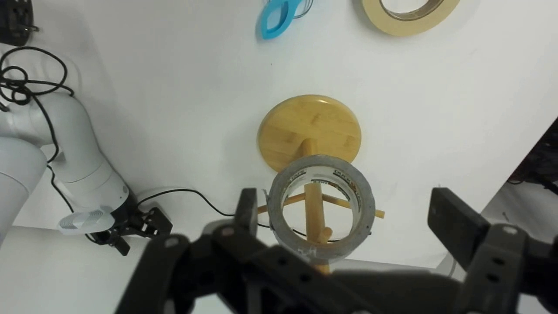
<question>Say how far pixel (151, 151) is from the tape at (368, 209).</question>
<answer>Just about 38.9 centimetres.</answer>
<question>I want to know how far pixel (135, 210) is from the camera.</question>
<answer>Depth: 58.7 centimetres.</answer>
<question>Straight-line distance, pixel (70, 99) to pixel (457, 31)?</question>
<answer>53.9 centimetres</answer>
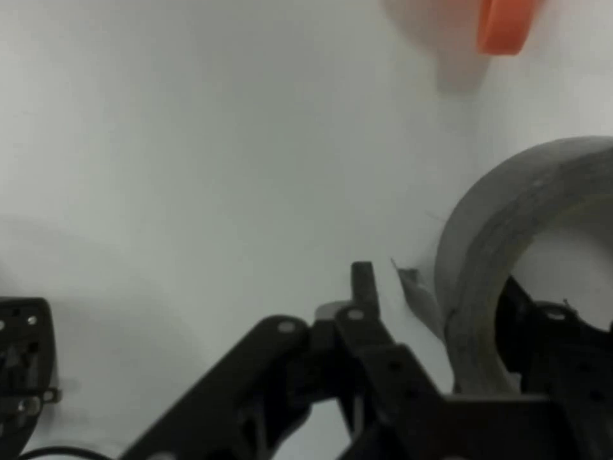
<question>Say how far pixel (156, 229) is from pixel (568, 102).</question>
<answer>Just about 15.8 centimetres.</answer>
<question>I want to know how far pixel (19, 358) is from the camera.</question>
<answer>Depth: 19.0 centimetres.</answer>
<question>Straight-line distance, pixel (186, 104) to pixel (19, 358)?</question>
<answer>11.8 centimetres</answer>
